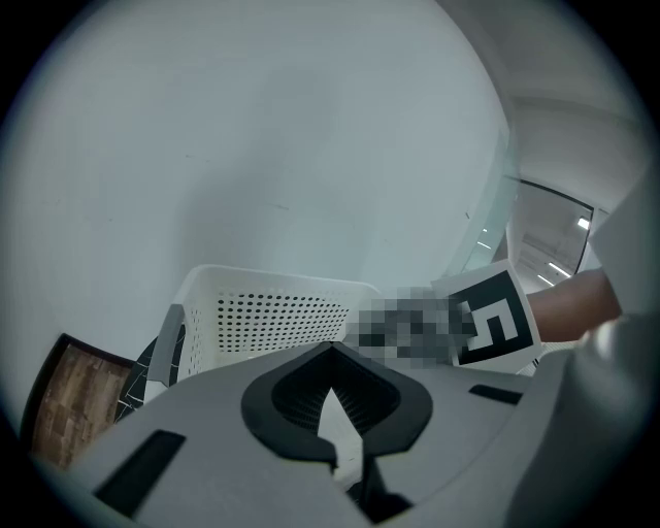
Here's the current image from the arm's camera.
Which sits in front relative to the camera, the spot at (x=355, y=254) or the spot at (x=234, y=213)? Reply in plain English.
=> The spot at (x=234, y=213) is nearer the lens.
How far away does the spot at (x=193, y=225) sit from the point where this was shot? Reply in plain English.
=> 0.352 m.
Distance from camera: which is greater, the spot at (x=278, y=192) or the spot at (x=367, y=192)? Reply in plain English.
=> My answer is the spot at (x=367, y=192).
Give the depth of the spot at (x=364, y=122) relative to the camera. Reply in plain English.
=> I'd estimate 0.381 m.
